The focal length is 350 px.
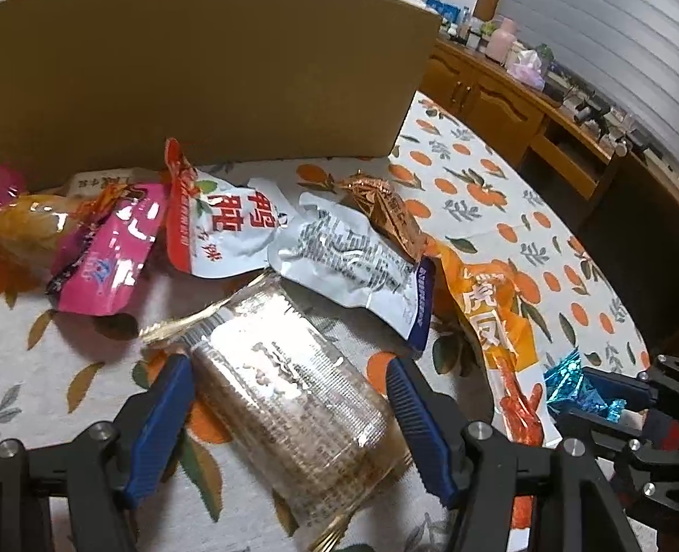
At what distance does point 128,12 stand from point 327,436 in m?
0.193

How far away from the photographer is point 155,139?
0.553 feet

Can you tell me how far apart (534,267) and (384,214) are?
5.16 inches

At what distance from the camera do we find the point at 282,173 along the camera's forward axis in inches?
8.53

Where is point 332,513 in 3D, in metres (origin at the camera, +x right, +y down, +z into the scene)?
(0.000, 0.075, 0.093)

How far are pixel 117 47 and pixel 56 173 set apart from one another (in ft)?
0.282

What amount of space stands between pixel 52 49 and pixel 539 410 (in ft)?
0.962

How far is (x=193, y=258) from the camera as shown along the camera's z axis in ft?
0.428

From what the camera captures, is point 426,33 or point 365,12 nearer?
point 365,12

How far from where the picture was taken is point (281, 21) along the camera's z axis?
0.144 metres

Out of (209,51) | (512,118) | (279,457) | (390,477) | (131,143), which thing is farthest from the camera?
(512,118)

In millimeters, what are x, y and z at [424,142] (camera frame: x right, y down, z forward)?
(84, -126, 313)

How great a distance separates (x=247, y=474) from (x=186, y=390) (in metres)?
0.037

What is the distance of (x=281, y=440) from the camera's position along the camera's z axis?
9.7cm

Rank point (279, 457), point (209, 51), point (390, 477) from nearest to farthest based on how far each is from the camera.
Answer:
point (279, 457) → point (390, 477) → point (209, 51)

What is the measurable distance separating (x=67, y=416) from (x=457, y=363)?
0.170 m

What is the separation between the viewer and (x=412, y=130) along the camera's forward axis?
1.064 ft

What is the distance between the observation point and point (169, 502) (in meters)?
0.089

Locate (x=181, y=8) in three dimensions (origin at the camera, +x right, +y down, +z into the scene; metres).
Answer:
(-0.069, -0.126, 0.115)

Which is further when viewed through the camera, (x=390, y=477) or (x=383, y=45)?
(x=383, y=45)

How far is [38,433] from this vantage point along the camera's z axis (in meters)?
0.082

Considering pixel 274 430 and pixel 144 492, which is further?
pixel 274 430

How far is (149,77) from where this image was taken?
0.448ft
